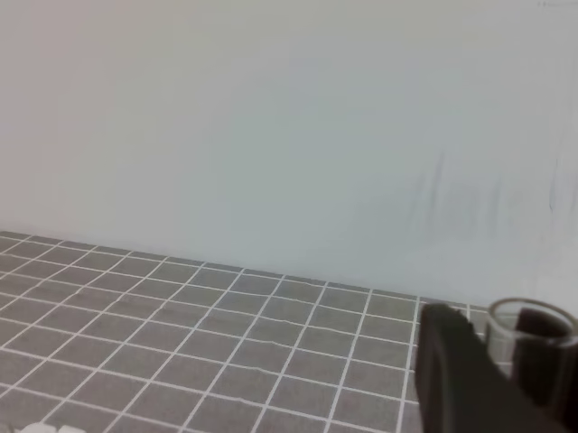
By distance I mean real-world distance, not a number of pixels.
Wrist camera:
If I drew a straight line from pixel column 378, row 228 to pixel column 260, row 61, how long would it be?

0.200 m.

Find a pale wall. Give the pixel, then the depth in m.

column 272, row 126, 0.544 m

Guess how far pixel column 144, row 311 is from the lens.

0.530 m.

